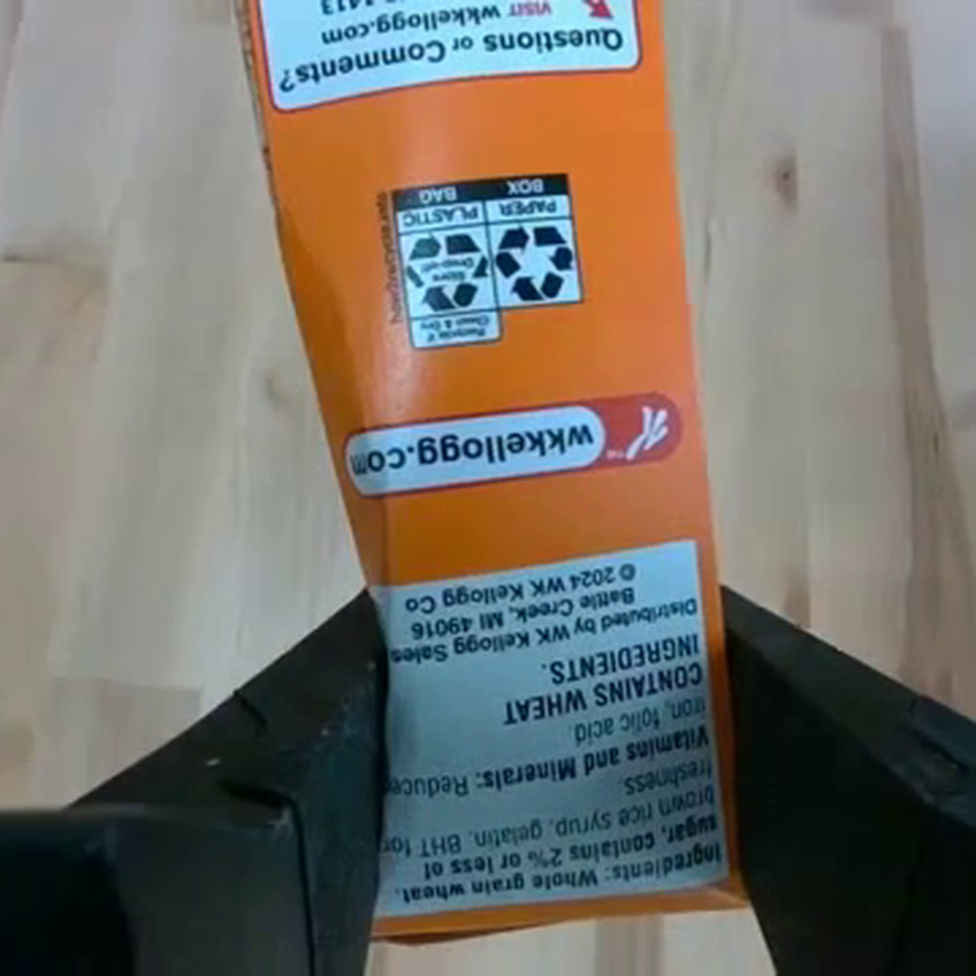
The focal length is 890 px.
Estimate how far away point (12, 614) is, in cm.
24.5
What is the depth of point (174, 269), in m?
0.272
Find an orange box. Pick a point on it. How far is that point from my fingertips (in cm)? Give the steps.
Where the fingertips would meet: pixel (566, 636), depth ≈ 10.9 cm
Orange box: pixel (464, 117), depth ≈ 8.4 cm
Ahead = object depth − fingertip depth = 8.4 − 10.9 = -2.5 cm
Right of the fingertips ≈ -1.2 cm
Down from the fingertips ≈ -5.3 cm
Distance = √(ahead² + right² + down²) = √((-2.5)² + (-1.2)² + (-5.3)²) = 6.0 cm
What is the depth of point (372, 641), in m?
0.088
